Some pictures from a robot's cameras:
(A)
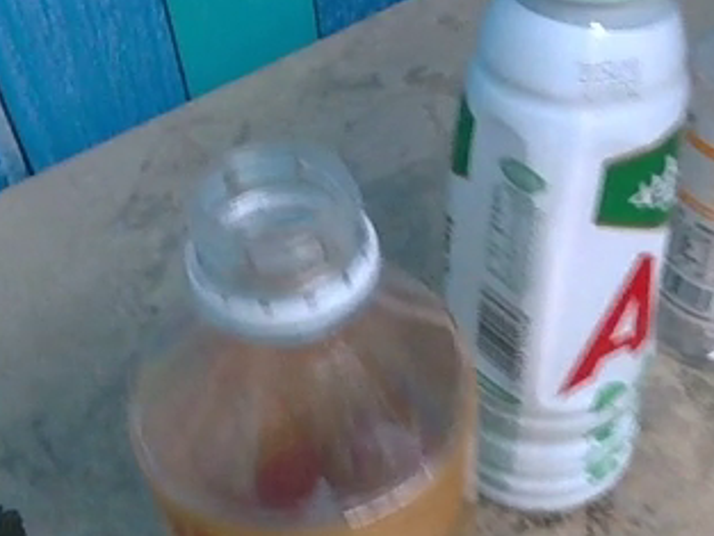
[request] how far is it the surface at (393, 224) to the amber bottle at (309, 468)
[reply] 265 millimeters
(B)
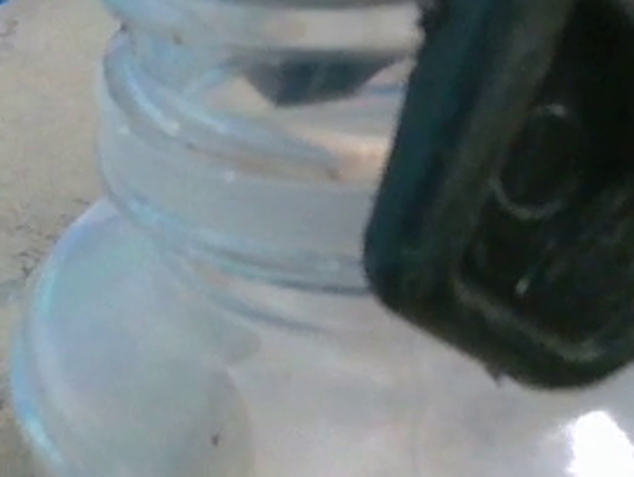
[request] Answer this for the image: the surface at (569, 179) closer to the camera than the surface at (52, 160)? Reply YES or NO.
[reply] YES
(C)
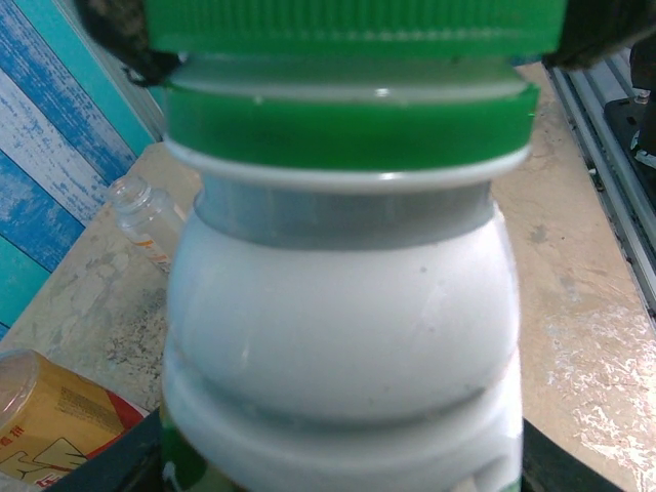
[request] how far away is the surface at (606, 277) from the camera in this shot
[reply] 323 millimeters
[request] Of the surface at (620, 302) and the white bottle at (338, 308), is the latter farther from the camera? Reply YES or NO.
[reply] NO
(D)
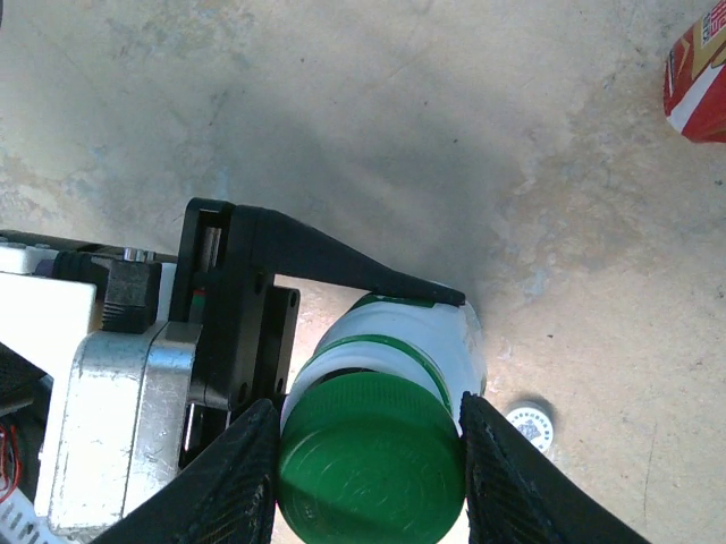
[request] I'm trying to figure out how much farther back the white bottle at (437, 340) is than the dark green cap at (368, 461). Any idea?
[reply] 45 millimeters
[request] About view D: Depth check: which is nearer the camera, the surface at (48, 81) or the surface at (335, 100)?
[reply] The surface at (335, 100)
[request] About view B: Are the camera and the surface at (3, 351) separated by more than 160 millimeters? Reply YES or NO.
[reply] YES
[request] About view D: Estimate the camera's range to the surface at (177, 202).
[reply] 335 millimeters
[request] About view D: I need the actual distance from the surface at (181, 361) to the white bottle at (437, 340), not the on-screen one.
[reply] 71 millimeters
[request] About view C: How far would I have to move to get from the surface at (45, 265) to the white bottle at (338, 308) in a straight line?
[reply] 695 millimeters
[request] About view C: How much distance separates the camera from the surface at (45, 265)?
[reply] 596 millimeters
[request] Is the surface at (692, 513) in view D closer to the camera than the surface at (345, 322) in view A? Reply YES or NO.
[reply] NO
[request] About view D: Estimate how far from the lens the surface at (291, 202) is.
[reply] 314 millimeters
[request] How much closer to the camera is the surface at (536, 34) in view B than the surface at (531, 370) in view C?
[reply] 257 millimeters
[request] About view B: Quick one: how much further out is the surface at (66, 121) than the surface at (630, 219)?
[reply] 488 millimeters
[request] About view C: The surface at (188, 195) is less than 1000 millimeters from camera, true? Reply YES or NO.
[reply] YES
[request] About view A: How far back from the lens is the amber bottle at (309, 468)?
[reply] 147 millimeters
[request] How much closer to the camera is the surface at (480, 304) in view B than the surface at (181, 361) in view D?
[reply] 53 millimeters
